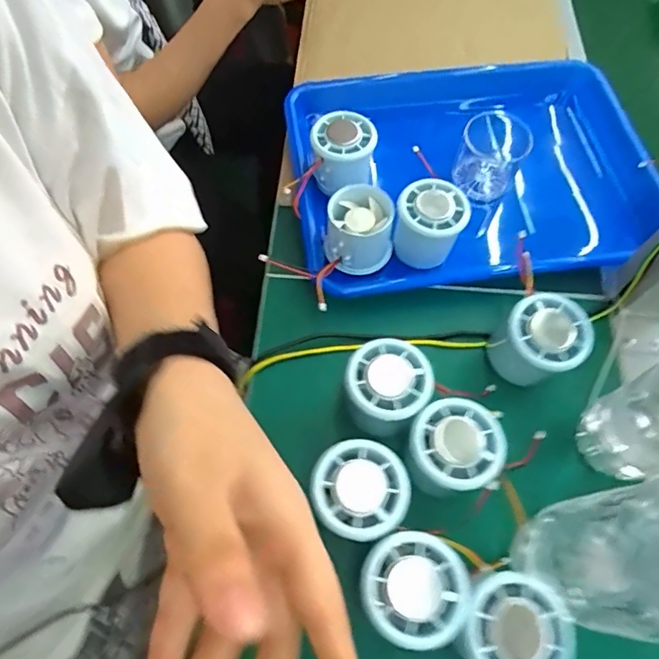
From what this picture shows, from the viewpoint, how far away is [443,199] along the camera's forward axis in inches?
15.35

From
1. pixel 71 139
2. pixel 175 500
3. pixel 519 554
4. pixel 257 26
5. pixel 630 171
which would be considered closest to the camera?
pixel 175 500

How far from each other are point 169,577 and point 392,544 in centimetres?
12.9

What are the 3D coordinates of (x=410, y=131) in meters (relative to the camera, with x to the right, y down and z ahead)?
(0.087, -0.214, 0.522)

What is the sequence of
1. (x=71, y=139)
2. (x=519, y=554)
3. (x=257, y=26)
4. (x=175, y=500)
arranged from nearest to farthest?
1. (x=175, y=500)
2. (x=71, y=139)
3. (x=519, y=554)
4. (x=257, y=26)

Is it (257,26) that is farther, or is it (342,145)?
(257,26)

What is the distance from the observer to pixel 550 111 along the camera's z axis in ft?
1.664

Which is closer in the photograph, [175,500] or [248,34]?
[175,500]

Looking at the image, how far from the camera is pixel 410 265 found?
43.1 centimetres

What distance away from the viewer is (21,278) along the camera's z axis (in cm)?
24.0

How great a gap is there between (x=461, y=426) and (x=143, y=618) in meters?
0.362

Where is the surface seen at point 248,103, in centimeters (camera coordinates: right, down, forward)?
(-11.7, -32.6, 69.9)

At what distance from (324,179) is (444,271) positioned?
13.6 cm

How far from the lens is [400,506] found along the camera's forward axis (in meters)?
0.291

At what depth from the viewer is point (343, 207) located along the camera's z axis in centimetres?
39.7

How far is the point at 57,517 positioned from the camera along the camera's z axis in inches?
13.79

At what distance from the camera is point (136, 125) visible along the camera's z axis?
0.341 m

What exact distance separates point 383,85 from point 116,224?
32.2cm

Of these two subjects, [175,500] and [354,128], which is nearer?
[175,500]

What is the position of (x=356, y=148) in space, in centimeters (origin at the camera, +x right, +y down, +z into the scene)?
(2.3, -15.4, 41.3)

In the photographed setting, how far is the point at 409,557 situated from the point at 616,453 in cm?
17.5

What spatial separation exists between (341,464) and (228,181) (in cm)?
59.1

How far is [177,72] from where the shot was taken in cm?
54.0
